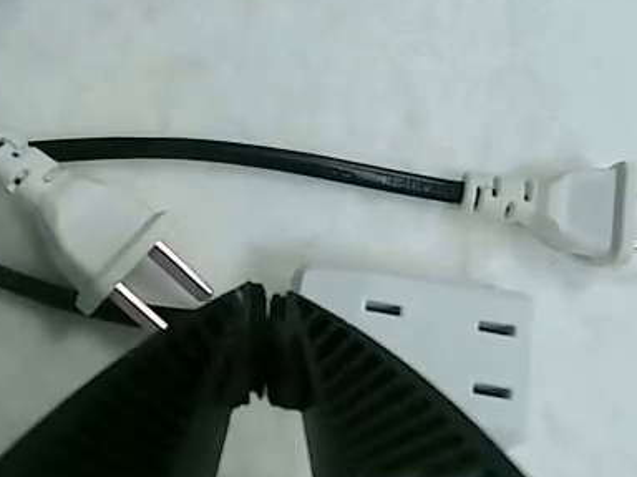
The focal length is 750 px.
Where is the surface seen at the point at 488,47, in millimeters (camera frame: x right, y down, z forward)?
(43, -48, 190)

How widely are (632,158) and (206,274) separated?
111 millimetres

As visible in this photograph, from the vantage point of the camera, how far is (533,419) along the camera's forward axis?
17.2 cm

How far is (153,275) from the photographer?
15.5 centimetres

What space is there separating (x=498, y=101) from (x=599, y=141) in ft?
0.091

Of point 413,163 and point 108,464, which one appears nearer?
point 108,464

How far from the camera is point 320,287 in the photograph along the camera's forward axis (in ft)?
0.488

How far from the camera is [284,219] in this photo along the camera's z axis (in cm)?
16.8

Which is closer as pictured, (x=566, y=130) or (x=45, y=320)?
(x=45, y=320)

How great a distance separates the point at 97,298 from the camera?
0.142m

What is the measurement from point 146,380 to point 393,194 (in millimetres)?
85

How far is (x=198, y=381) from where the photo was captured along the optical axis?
0.355 feet

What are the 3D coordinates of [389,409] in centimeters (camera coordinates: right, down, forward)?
(0.9, 2.3, 10.2)

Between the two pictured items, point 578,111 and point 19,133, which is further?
point 578,111

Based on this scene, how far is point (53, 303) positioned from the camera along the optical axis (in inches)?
5.84

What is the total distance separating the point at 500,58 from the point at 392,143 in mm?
38

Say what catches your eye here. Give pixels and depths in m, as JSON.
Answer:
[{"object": "white outlet block", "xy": [435, 323], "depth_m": 0.150}, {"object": "white two-prong plug", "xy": [103, 240], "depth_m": 0.142}]

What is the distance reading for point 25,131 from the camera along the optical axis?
0.522 ft
